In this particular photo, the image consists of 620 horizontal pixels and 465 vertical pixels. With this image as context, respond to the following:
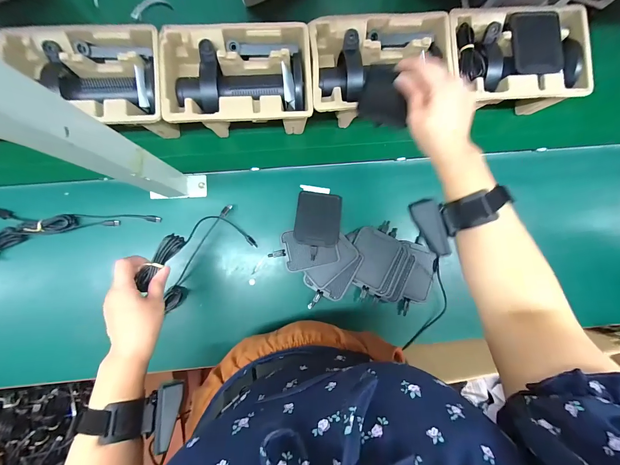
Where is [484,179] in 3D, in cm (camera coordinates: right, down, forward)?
(19.1, -5.8, 31.0)

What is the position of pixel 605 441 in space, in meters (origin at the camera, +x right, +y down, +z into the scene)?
(0.163, 0.115, 0.156)

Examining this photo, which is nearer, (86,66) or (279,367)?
(279,367)

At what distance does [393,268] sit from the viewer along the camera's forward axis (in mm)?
509

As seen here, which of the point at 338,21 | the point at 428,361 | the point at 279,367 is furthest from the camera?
the point at 428,361

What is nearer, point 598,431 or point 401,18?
point 598,431

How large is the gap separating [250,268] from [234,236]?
0.209 ft

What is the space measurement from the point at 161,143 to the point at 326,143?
1.033 ft

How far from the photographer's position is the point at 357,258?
513mm

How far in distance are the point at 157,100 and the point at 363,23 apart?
336mm

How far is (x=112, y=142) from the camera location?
300 mm

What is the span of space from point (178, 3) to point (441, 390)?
722mm

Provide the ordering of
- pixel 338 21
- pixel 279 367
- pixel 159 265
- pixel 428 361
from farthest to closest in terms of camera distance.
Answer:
pixel 428 361 > pixel 338 21 > pixel 159 265 > pixel 279 367

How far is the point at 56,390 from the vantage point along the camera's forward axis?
25.39 inches

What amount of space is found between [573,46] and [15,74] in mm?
700

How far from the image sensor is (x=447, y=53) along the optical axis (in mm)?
450

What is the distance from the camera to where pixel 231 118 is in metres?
0.426

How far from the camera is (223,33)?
430mm

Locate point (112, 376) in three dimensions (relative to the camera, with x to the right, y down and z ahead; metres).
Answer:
(-0.216, 0.158, 0.310)

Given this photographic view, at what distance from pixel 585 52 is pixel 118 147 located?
2.285 feet

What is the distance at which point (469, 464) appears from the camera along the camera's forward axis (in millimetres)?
159

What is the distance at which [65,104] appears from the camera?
0.787ft

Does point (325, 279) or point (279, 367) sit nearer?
point (279, 367)
